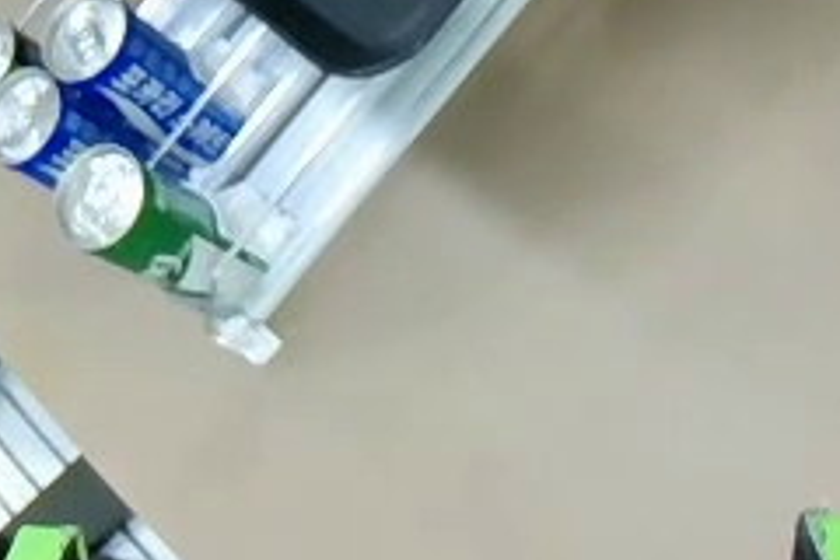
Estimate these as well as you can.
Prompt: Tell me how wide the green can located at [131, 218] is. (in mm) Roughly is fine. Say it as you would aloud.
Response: forty-six millimetres

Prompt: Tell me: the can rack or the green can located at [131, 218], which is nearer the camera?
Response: the green can

